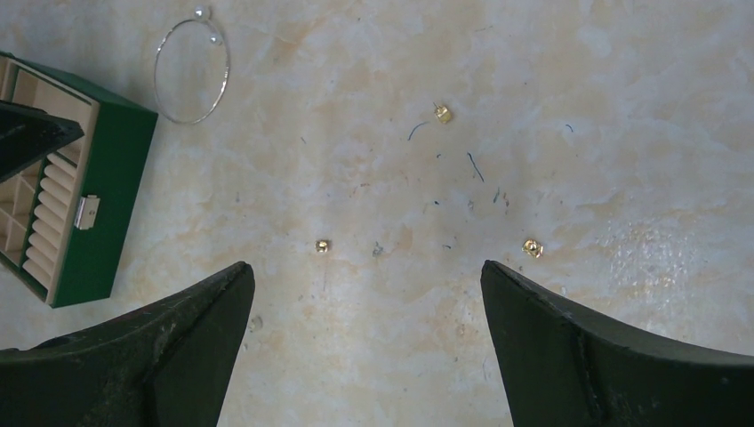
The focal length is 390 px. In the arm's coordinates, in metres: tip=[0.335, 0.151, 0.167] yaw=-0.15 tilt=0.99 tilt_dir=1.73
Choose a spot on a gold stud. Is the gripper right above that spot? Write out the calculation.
Gold stud: pixel (533, 248)
Going straight down, the gripper lands at: (455, 253)
Gap right in the picture ≈ 0.054 m
Gap up in the picture ≈ 0.004 m
Picture right, in the arm's axes = (cos(yaw), sin(yaw)) = (cos(-0.15), sin(-0.15)) = (0.989, -0.149)
Picture up, in the arm's axes = (-sin(yaw), cos(yaw)) = (0.149, 0.989)
Move = gap right · picture right + gap up · picture up = 0.054 · (0.989, -0.149) + 0.004 · (0.149, 0.989) = (0.054, -0.004) m
Goal = tip + move = (0.335, 0.151) + (0.054, -0.004) = (0.389, 0.147) m
Length of the move = √(0.054² + (-0.004)²) = 0.054 m
Lined up (within 0.02 m)? 0.054 ≥ 0.02, so no
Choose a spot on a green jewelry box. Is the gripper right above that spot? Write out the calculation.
Green jewelry box: pixel (67, 200)
Going straight down, the gripper lands at: (455, 253)
Gap right in the picture ≈ -0.390 m
Gap up in the picture ≈ 0.048 m
Picture right, in the arm's axes = (cos(yaw), sin(yaw)) = (cos(-0.15), sin(-0.15)) = (0.989, -0.149)
Picture up, in the arm's axes = (-sin(yaw), cos(yaw)) = (0.149, 0.989)
Move = gap right · picture right + gap up · picture up = -0.390 · (0.989, -0.149) + 0.048 · (0.149, 0.989) = (-0.379, 0.106) m
Goal = tip + move = (0.335, 0.151) + (-0.379, 0.106) = (-0.044, 0.257) m
Length of the move = √((-0.379)² + 0.106²) = 0.394 m
Lined up (within 0.02 m)? 0.394 ≥ 0.02, so no
